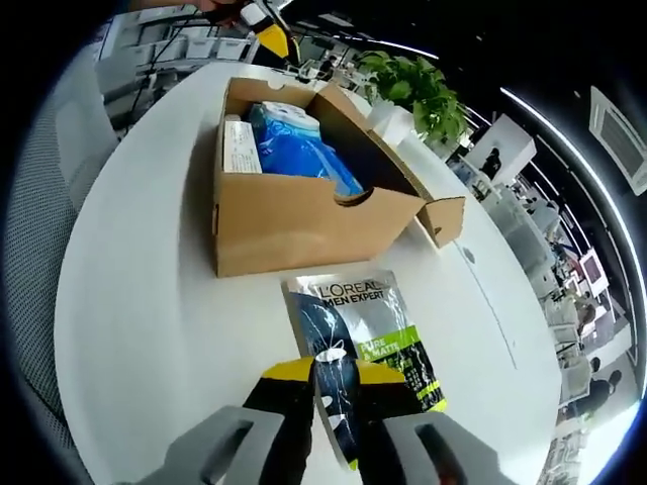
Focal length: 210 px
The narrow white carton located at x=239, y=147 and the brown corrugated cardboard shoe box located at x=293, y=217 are 8 cm apart.
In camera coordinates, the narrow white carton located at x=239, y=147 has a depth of 14 cm.
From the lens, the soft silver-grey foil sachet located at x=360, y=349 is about 16 cm away.
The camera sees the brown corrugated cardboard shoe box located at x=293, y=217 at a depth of 12 cm.
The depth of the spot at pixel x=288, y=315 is 15 cm.
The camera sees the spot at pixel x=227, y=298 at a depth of 14 cm.
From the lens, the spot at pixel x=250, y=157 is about 14 cm away.
